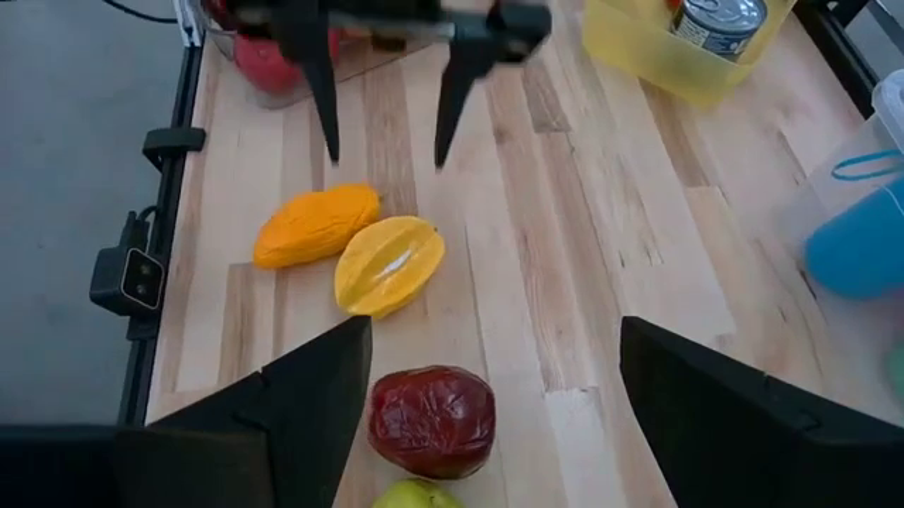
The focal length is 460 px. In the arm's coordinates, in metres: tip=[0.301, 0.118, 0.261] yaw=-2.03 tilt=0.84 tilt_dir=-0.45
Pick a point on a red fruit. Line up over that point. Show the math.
Red fruit: pixel (431, 425)
Spot straight below the gripper: (473, 434)
Gap right in the image ≈ -0.027 m
Gap up in the image ≈ 0.005 m
Image right, in the arm's axes = (cos(yaw), sin(yaw)) = (cos(-2.03), sin(-2.03)) = (-0.443, -0.896)
Image up, in the arm's axes = (-sin(yaw), cos(yaw)) = (0.896, -0.443)
Move = gap right × image right + gap up × image up = -0.027 × (-0.443, -0.896) + 0.005 × (0.896, -0.443) = (0.016, 0.022) m
New position = tip + move = (0.301, 0.118) + (0.016, 0.022) = (0.317, 0.140) m
Length of the move = √(0.016² + 0.022²) = 0.027 m
Lined up already (within 0.02 m)? 0.027 ≥ 0.02, so no
